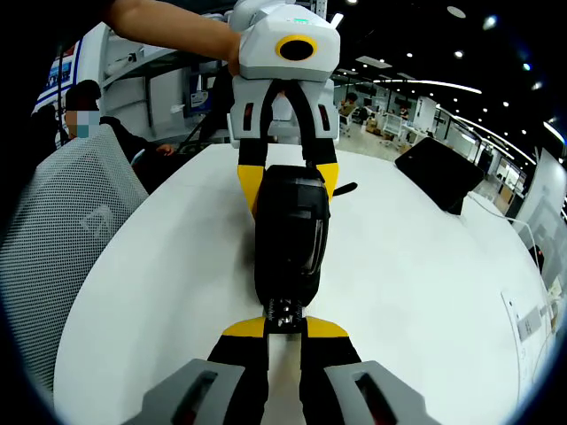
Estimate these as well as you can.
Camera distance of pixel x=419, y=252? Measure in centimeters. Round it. 19 cm
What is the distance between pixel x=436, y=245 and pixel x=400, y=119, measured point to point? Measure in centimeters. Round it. 502 cm
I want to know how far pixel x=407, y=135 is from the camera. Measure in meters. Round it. 3.57 m
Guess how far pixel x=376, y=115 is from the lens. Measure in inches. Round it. 154 in
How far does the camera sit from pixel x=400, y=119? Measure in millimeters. 3490 mm
